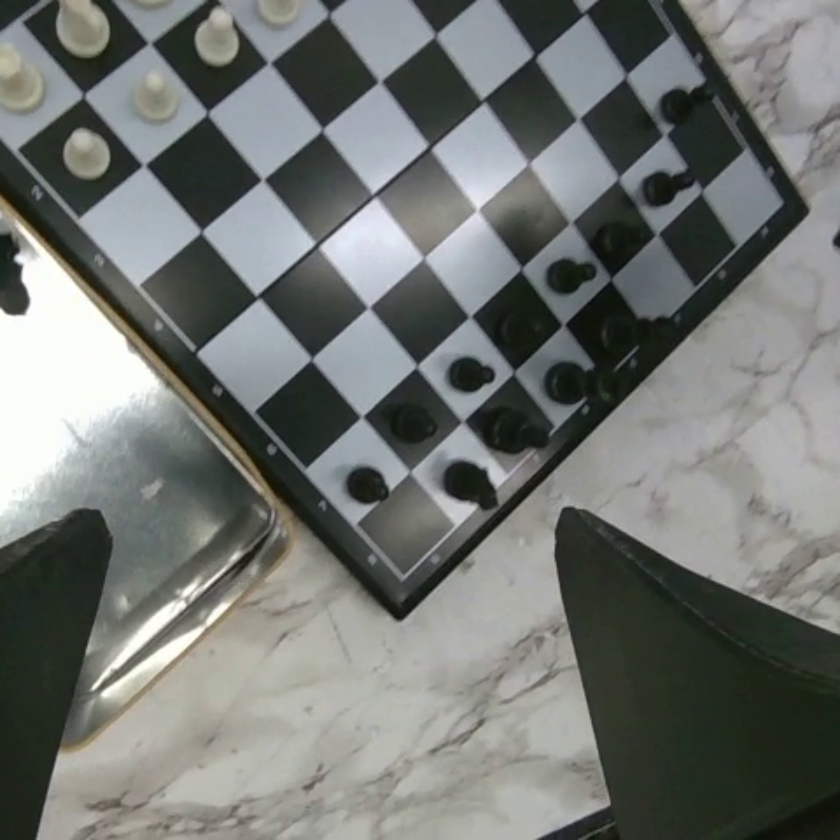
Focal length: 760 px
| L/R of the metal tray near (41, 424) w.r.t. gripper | left |
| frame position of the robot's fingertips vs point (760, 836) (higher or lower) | higher |
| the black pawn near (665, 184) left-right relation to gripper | right |
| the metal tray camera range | 29.3 cm |
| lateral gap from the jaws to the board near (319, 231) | left by 1.0 cm |
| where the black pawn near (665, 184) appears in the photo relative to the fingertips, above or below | above |
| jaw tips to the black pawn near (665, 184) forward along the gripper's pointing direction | 21.7 cm |
